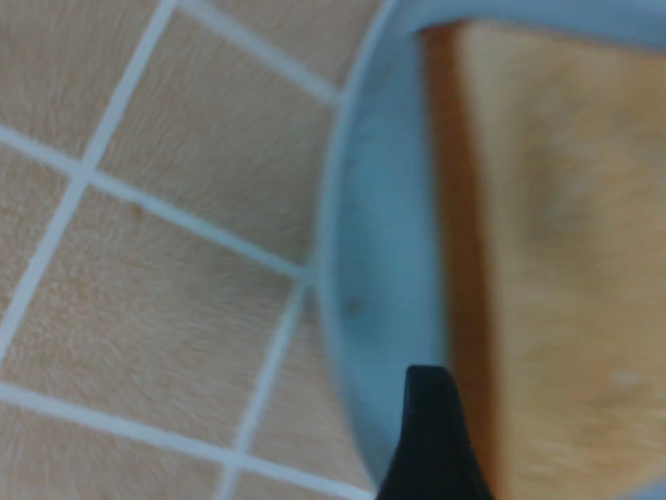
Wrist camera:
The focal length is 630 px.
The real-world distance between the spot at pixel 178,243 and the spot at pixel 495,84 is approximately 8.8 centimeters.
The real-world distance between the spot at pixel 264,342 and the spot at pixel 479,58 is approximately 8.7 centimeters.
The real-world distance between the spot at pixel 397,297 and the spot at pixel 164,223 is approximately 6.1 centimeters.
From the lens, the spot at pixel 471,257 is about 16.1 centimeters away.
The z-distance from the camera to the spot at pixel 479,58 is 15.6 centimeters.
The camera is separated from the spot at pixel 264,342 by 13.6 centimeters.
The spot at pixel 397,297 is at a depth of 15.6 centimeters.
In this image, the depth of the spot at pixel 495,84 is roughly 15.8 centimeters.
